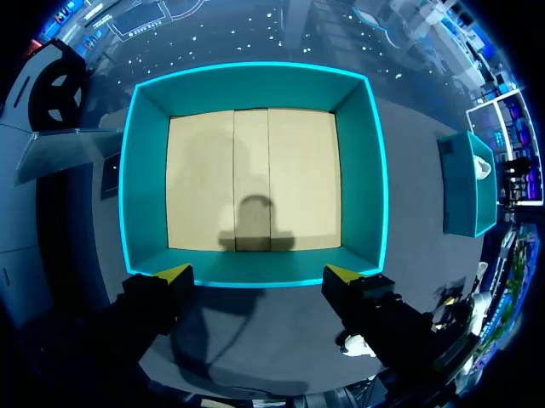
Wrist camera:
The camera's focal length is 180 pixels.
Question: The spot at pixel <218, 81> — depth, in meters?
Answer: About 0.226 m

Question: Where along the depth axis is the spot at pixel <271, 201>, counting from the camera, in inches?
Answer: About 13.2 in

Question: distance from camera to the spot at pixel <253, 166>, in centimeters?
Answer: About 33.3 cm

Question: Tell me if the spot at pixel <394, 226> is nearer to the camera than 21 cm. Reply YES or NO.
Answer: NO

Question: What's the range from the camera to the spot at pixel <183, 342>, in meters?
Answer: About 0.336 m

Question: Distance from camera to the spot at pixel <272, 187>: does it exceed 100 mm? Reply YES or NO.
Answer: YES

